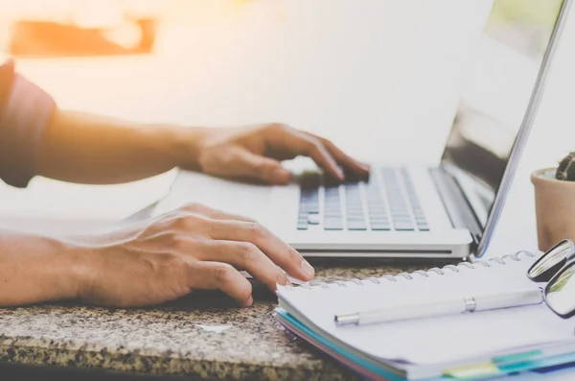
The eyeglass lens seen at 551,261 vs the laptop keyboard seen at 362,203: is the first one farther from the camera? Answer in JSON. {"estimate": false}
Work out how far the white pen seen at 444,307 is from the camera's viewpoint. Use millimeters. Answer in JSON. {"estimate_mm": 624}
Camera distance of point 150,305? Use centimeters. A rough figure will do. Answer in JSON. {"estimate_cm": 70}
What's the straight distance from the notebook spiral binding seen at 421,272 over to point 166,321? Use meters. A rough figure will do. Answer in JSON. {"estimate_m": 0.17}
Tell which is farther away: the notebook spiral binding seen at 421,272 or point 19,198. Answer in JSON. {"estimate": "point 19,198"}
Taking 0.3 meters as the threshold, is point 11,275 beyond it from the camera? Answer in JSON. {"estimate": true}
